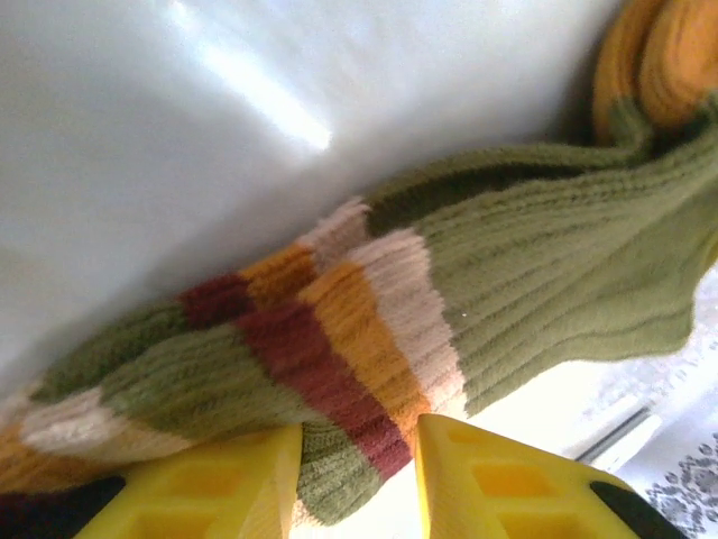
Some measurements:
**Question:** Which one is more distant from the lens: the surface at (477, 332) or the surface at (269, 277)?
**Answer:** Ranking the surface at (477, 332) and the surface at (269, 277) by depth, the farther comes out as the surface at (477, 332).

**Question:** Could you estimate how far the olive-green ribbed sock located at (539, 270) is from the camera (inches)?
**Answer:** By my estimate, the olive-green ribbed sock located at (539, 270) is 3.4 in from the camera.

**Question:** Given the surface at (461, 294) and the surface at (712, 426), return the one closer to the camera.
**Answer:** In this photo, of the surface at (461, 294) and the surface at (712, 426), the one closer to the camera is the surface at (461, 294).

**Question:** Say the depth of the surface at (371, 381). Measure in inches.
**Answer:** The range from the camera to the surface at (371, 381) is 3.2 in.

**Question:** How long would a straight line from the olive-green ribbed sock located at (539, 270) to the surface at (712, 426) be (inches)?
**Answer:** The real-world distance between the olive-green ribbed sock located at (539, 270) and the surface at (712, 426) is approximately 28.7 in.

